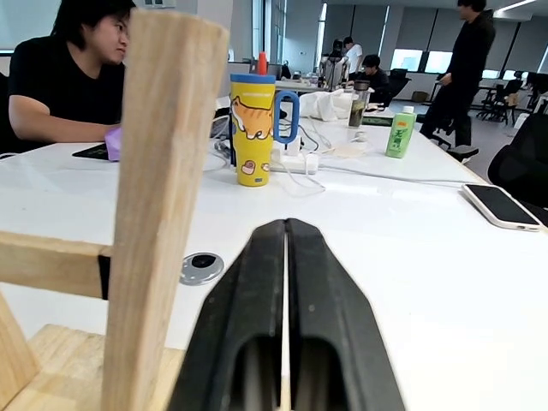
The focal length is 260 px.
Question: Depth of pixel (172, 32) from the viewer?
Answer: 7.1 centimetres.

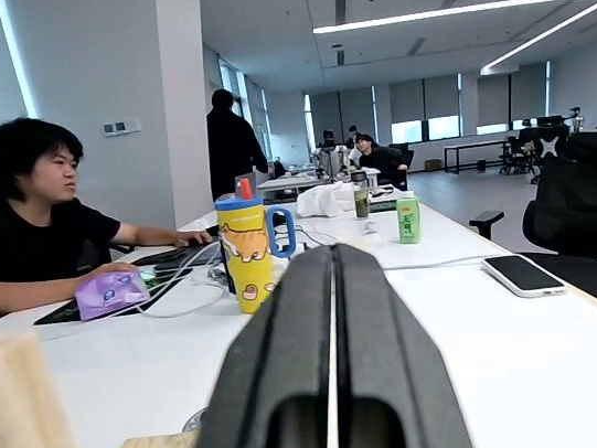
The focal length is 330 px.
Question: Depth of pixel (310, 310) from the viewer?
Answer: 6.7 centimetres.

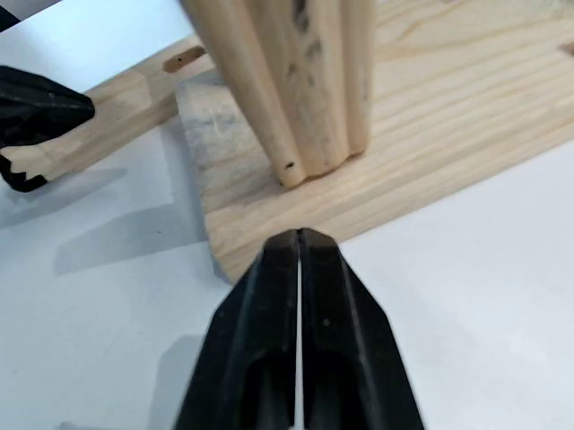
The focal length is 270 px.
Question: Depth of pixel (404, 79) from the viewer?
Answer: 13.2 centimetres.

